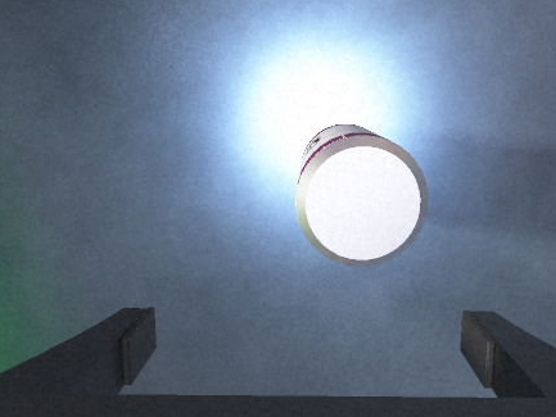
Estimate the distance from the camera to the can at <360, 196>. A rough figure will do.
Approximately 23 cm
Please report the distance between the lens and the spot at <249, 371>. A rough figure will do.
Approximately 39 cm
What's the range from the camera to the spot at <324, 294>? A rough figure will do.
Approximately 38 cm
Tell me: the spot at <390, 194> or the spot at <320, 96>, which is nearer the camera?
The spot at <390, 194>
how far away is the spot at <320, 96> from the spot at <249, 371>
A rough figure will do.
Approximately 18 cm
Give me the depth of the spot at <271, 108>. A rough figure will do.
Approximately 36 cm
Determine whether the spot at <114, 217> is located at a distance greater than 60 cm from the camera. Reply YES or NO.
NO
